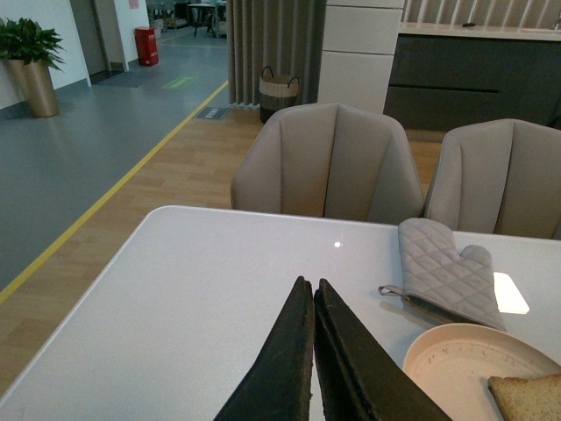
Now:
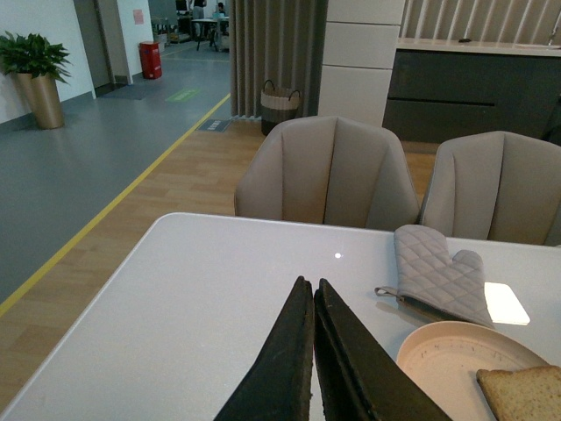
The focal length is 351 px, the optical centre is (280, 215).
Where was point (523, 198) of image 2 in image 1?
[533, 190]
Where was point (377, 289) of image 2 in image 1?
[381, 288]
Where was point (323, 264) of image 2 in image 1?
[324, 260]
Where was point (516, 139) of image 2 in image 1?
[527, 127]
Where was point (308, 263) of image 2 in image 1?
[308, 259]
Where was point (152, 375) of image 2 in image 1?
[140, 383]
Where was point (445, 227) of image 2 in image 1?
[451, 220]
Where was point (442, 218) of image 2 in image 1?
[448, 211]
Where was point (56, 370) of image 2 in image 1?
[38, 378]
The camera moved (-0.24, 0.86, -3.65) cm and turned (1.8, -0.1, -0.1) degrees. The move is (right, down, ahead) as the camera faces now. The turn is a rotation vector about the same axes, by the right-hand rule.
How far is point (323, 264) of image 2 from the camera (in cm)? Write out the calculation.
Same point in image 1: (324, 260)
Lens distortion: small
Without the rotation = (324, 260) rotated by (-1.8, 0.1, 0.1) degrees = (325, 271)
Parallax in y = 271 - 264 = 7 px, too small to triangulate
Depth ≈ 67.0 cm
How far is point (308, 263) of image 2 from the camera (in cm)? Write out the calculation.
Same point in image 1: (308, 259)
Lens distortion: small
Without the rotation = (308, 259) rotated by (-1.8, 0.1, 0.1) degrees = (309, 270)
Parallax in y = 270 - 263 = 7 px, too small to triangulate
Depth ≈ 67.2 cm
